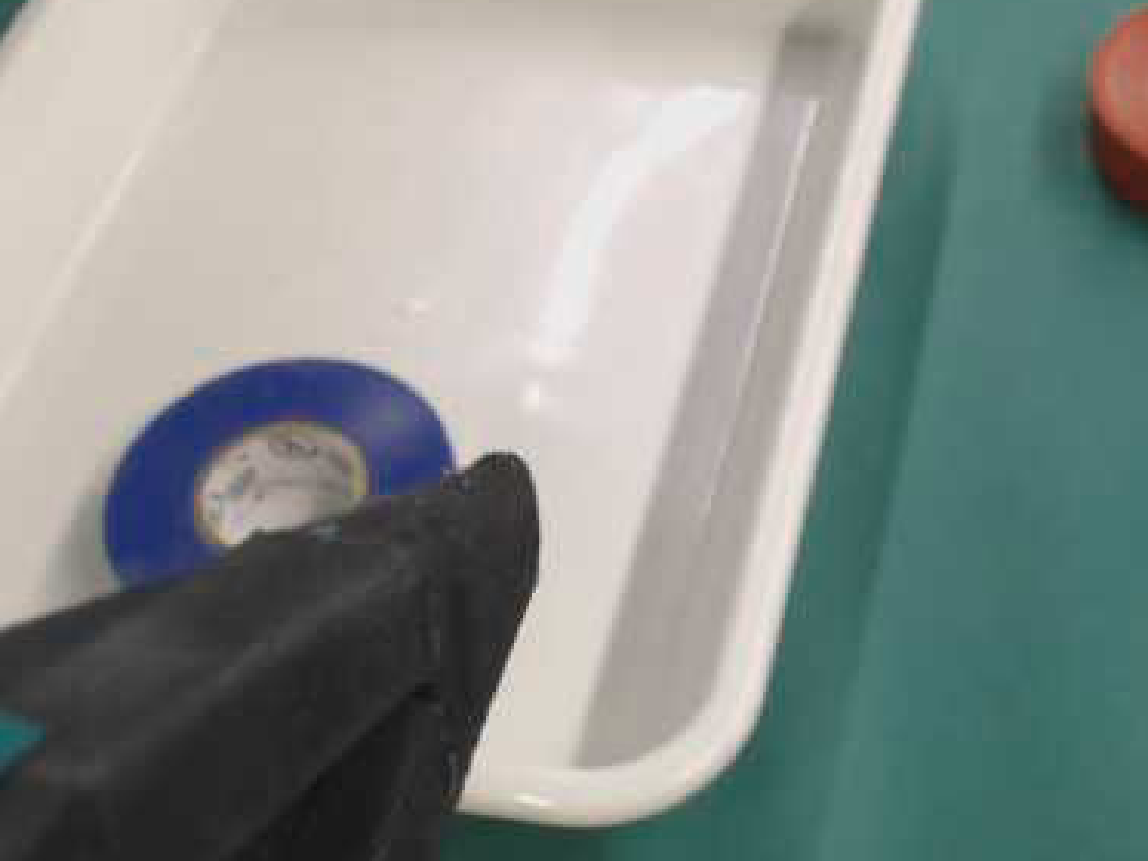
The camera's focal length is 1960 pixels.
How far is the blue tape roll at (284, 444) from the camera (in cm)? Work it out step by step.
Actual span ≈ 7.1 cm
Opposite edges: (104, 510), (416, 396)
Span in pixels = √((416 − 104)² + (510 − 396)²) = 332 px
Distance from the camera = focal length × actual span / span in pixels = 1960 × 7.1 / 332 = 41.9 cm
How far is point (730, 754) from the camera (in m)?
0.366
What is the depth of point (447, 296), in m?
0.491
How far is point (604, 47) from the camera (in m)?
0.550
